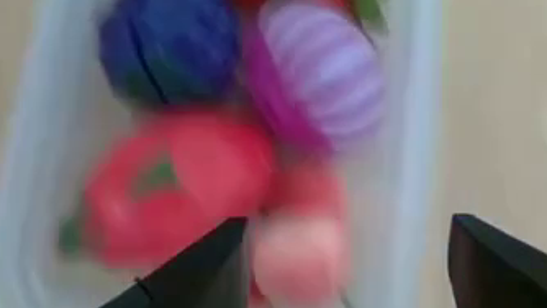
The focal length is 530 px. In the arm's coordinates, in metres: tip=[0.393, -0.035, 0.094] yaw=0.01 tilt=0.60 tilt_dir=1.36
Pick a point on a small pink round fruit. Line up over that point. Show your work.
Small pink round fruit: at (300, 243)
Where the gripper would land: (303, 248)
Error right in the image: about -0.001 m
Error up in the image: about 0.002 m
Image right, in the arm's axes = (cos(yaw), sin(yaw)) = (cos(0.01), sin(0.01)) = (1.000, 0.010)
Image up, in the arm's axes = (-sin(yaw), cos(yaw)) = (-0.010, 1.000)
Move = error right * image right + error up * image up = -0.001 * (1.000, 0.010) + 0.002 * (-0.010, 1.000) = (-0.001, 0.002) m
Goal = tip + move = (0.393, -0.035) + (-0.001, 0.002) = (0.392, -0.033) m
Length of the move = sqrt((-0.001)^2 + 0.002^2) = 0.002 m
Lined up to begin with (within 0.02 m)? 0.002 < 0.02, so yes
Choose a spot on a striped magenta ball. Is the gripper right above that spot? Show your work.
Striped magenta ball: at (315, 79)
Where the gripper would land: (303, 248)
Error right in the image: about 0.003 m
Error up in the image: about 0.052 m
Image right, in the arm's axes = (cos(yaw), sin(yaw)) = (cos(0.01), sin(0.01)) = (1.000, 0.010)
Image up, in the arm's axes = (-sin(yaw), cos(yaw)) = (-0.010, 1.000)
Move = error right * image right + error up * image up = 0.003 * (1.000, 0.010) + 0.052 * (-0.010, 1.000) = (0.002, 0.052) m
Goal = tip + move = (0.393, -0.035) + (0.002, 0.052) = (0.395, 0.017) m
Length of the move = sqrt(0.002^2 + 0.052^2) = 0.052 m
Lined up (within 0.02 m)? 0.052 >= 0.02, so no
